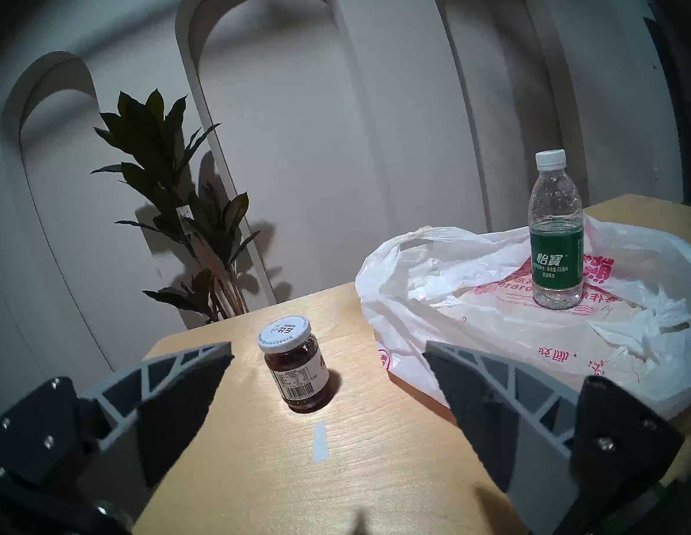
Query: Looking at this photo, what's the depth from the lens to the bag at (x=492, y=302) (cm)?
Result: I'd say 38.2 cm.
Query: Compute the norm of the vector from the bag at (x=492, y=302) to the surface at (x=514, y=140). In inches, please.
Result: approx 69.3 in
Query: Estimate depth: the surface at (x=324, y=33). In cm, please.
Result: Roughly 137.8 cm from the viewpoint.
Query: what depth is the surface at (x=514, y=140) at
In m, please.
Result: I'd estimate 1.668 m.
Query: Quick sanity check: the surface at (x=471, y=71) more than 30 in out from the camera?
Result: Yep
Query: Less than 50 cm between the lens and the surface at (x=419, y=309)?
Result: Yep
